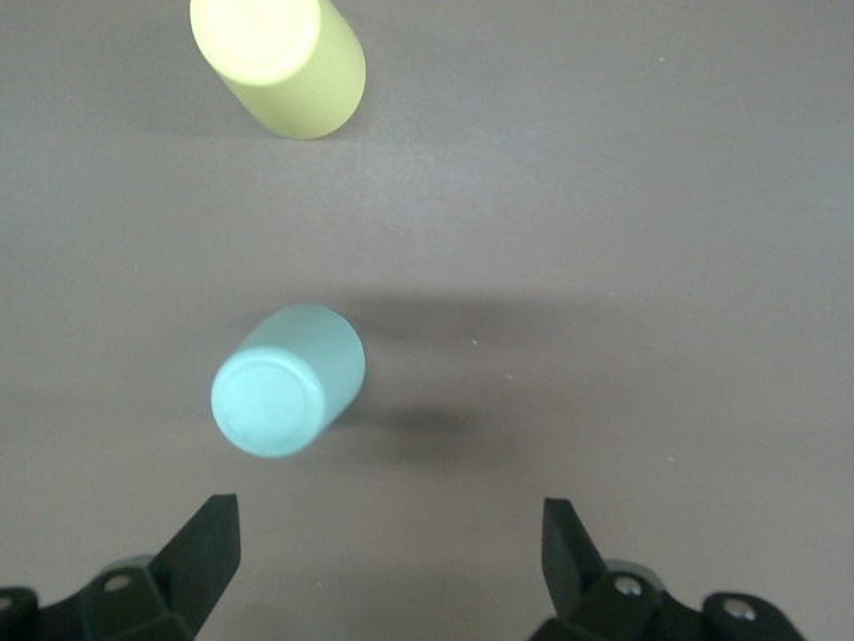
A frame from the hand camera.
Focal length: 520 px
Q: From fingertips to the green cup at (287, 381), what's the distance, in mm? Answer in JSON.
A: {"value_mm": 104}
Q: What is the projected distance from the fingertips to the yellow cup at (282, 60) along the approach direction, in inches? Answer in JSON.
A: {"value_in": 3.1}
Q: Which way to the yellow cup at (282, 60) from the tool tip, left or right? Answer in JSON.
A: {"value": "left"}
